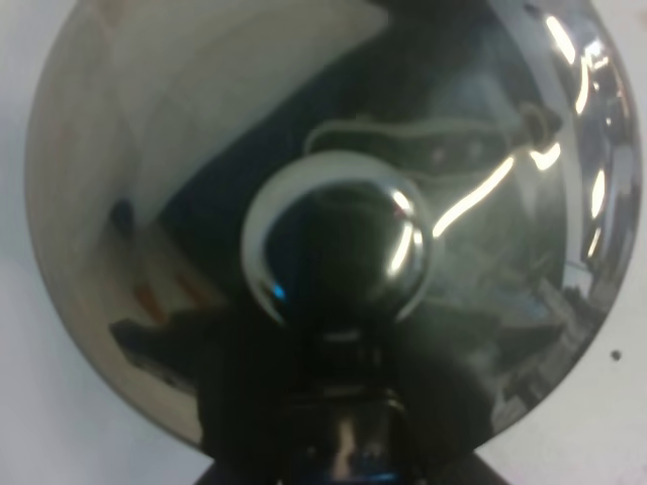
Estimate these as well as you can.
**Question:** Give me the range from the camera to the surface at (x=638, y=319). I need it in centimetres. Digits only.
**Answer:** 21.4

**Question:** Where along the depth axis is the surface at (x=645, y=396), counting from the camera in centimetres? Digits only.
**Answer:** 21.7

**Question:** Measure the surface at (x=638, y=319) to the surface at (x=645, y=396), straight line. I need it in centimetres. Digits only.
**Answer:** 2.8

